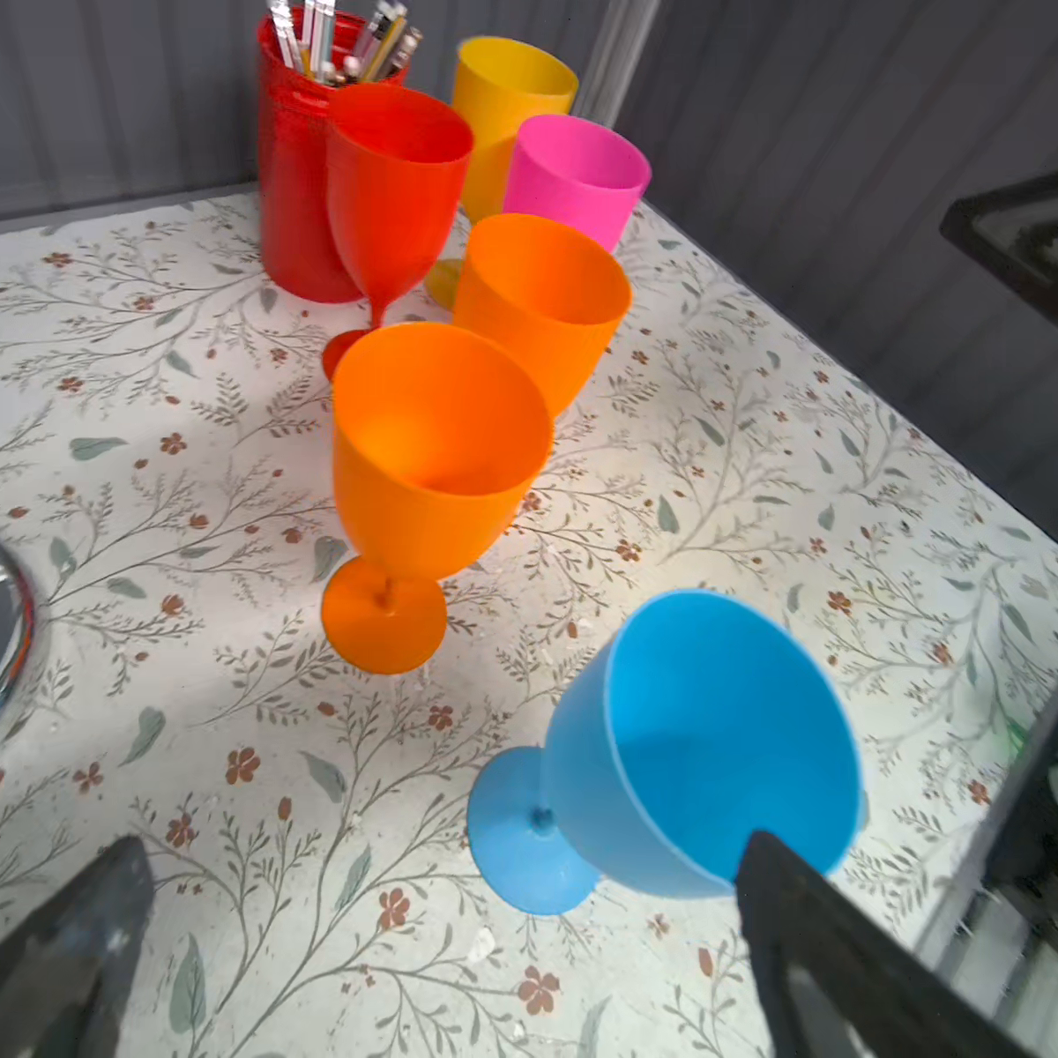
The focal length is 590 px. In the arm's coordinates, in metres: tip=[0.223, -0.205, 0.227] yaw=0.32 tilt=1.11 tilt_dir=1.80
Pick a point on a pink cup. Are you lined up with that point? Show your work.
Pink cup: pixel (556, 189)
Going straight down, the gripper lands at: (348, 956)
Error right in the picture ~ 0.080 m
Error up in the picture ~ 0.334 m
Picture right, in the arm's axes = (cos(yaw), sin(yaw)) = (cos(0.32), sin(0.32)) = (0.949, 0.315)
Picture up, in the arm's axes = (-sin(yaw), cos(yaw)) = (-0.315, 0.949)
Move = error right * picture right + error up * picture up = 0.080 * (0.949, 0.315) + 0.334 * (-0.315, 0.949) = (-0.029, 0.342) m
Target = tip + move = (0.223, -0.205) + (-0.029, 0.342) = (0.194, 0.137) m
Distance to move = sqrt((-0.029)**2 + 0.342**2) = 0.343 m
Lined up (within 0.02 m)? 0.343 >= 0.02, so no
